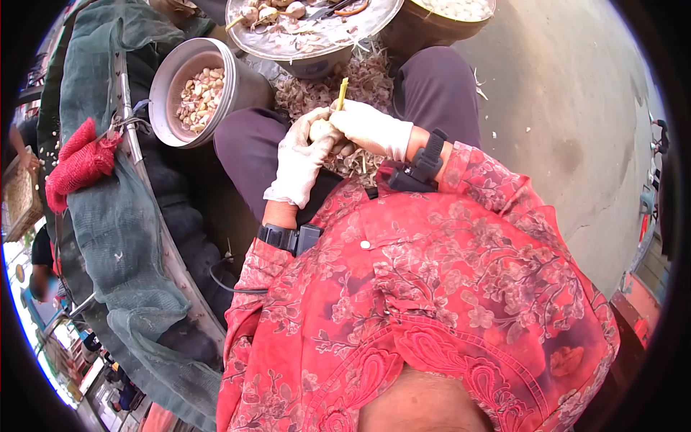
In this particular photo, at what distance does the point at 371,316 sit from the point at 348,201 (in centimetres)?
21.1

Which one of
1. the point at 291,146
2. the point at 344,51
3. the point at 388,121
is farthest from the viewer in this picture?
the point at 344,51

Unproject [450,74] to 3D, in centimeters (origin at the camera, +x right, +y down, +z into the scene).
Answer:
(17.3, -20.5, 26.9)

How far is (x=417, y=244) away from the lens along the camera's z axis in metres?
0.219

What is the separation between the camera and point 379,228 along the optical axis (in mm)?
247

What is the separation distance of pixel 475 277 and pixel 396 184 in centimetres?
17.6

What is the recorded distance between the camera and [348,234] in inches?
10.25

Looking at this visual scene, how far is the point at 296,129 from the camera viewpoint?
0.981 feet

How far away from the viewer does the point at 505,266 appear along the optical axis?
0.144 m

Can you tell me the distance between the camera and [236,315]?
0.841ft

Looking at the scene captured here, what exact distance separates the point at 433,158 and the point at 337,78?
0.534 metres

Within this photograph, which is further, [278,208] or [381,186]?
[381,186]

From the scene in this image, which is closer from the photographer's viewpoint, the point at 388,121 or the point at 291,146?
the point at 388,121

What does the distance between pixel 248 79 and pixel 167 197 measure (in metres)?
0.410

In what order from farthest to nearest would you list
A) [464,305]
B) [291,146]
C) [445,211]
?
1. [291,146]
2. [445,211]
3. [464,305]

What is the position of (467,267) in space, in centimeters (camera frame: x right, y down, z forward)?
(12.1, 5.8, 17.8)

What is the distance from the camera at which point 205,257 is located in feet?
1.850

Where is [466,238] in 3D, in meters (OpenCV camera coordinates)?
(0.131, 0.034, 0.199)

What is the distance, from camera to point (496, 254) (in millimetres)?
157

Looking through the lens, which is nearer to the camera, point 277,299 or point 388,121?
point 277,299

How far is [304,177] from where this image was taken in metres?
0.306

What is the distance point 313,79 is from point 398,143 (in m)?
0.555

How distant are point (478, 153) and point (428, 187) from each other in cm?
8.8
